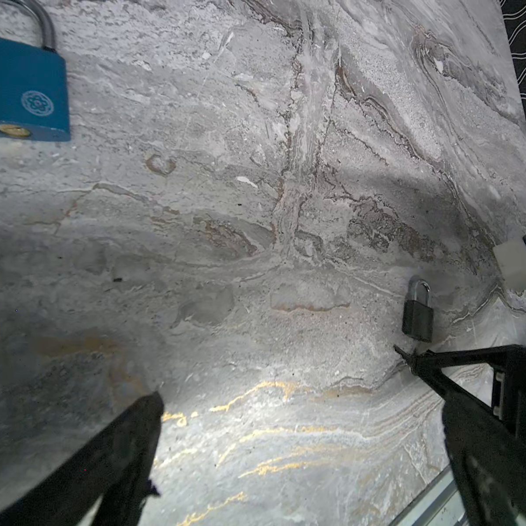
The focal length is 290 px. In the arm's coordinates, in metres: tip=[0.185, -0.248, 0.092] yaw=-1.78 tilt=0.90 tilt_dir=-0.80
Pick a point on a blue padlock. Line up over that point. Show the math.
Blue padlock: at (2, 77)
Where the gripper would land: (212, 378)
Gap right in the picture ~ -0.099 m
Gap up in the picture ~ 0.117 m
Picture right, in the arm's axes = (cos(yaw), sin(yaw)) = (cos(-1.78), sin(-1.78)) = (-0.208, -0.978)
Picture up, in the arm's axes = (-sin(yaw), cos(yaw)) = (0.978, -0.208)
Move = gap right * picture right + gap up * picture up = -0.099 * (-0.208, -0.978) + 0.117 * (0.978, -0.208) = (0.135, 0.072) m
Goal = tip + move = (0.185, -0.248) + (0.135, 0.072) = (0.320, -0.176) m
Length of the move = sqrt(0.135**2 + 0.072**2) = 0.153 m
Lined up before the move (within 0.02 m)? 0.153 >= 0.02, so no
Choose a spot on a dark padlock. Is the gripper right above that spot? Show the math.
Dark padlock: at (417, 322)
Where the gripper would land: (212, 378)
Gap right in the picture ~ 0.174 m
Gap up in the picture ~ 0.027 m
Picture right, in the arm's axes = (cos(yaw), sin(yaw)) = (cos(-1.78), sin(-1.78)) = (-0.208, -0.978)
Picture up, in the arm's axes = (-sin(yaw), cos(yaw)) = (0.978, -0.208)
Move = gap right * picture right + gap up * picture up = 0.174 * (-0.208, -0.978) + 0.027 * (0.978, -0.208) = (-0.010, -0.176) m
Goal = tip + move = (0.185, -0.248) + (-0.010, -0.176) = (0.175, -0.424) m
Length of the move = sqrt((-0.010)**2 + (-0.176)**2) = 0.176 m
Lined up (within 0.02 m)? 0.176 >= 0.02, so no
